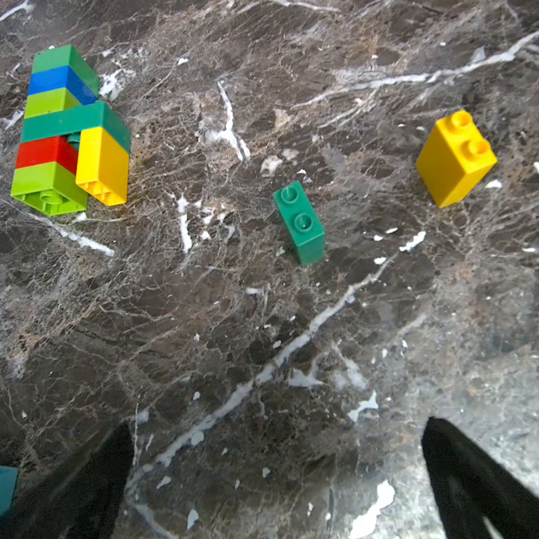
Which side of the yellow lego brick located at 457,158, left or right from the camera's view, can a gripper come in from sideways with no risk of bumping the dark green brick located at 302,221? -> right
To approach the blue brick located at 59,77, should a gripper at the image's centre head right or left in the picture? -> left
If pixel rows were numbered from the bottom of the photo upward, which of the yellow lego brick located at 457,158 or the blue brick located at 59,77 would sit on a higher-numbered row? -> the blue brick
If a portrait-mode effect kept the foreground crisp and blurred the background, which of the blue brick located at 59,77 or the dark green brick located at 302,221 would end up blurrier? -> the blue brick
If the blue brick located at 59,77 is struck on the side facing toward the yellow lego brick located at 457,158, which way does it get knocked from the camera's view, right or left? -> left
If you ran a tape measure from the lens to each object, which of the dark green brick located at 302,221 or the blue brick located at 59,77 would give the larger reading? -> the blue brick
